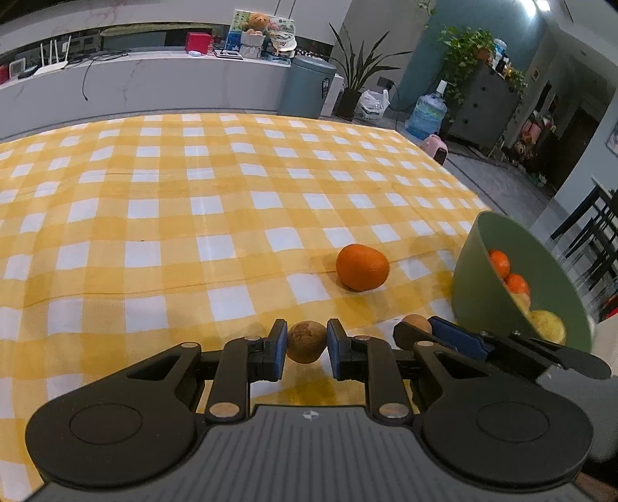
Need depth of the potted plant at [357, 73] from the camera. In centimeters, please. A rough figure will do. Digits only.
170
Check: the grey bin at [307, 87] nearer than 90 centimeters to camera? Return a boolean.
False
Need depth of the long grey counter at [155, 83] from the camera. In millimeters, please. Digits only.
1133
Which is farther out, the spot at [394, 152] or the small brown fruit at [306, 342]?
spot at [394, 152]
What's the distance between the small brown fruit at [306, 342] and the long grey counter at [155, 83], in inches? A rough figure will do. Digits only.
63
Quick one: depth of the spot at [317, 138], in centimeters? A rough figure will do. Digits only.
46
